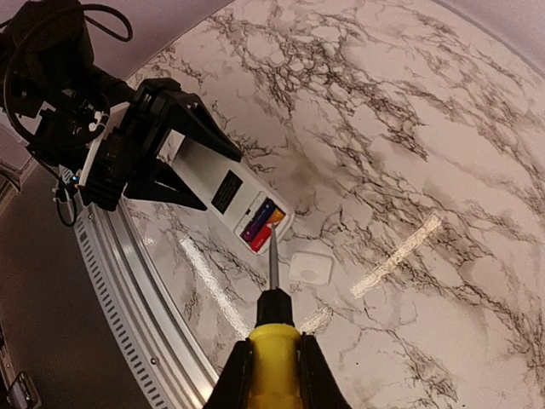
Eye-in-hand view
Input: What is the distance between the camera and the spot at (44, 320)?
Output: 16.8 in
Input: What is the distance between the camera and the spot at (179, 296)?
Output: 14.7 in
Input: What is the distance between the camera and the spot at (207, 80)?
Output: 19.4 in
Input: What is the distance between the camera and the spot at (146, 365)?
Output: 13.9 in
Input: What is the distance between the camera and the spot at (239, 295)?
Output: 14.0 in
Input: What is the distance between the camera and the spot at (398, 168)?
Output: 13.9 in
